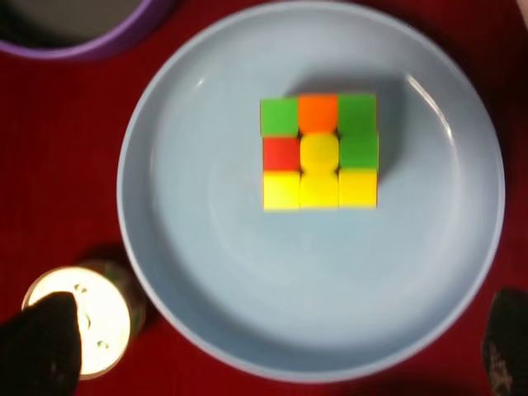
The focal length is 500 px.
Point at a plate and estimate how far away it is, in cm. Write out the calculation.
Position in the image: (239, 280)
Opposite edges: (117, 191), (504, 191)
Span in the image = 504 - 117 = 387 px
Actual span ≈ 21.9 cm
Distance from the camera = focal length × actual span / span in the image = 500 × 21.9 / 387 = 28.3 cm
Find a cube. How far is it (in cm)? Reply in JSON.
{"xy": [320, 151], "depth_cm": 24.8}
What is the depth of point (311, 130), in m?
0.248
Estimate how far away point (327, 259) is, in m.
0.311
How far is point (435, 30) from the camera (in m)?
0.293
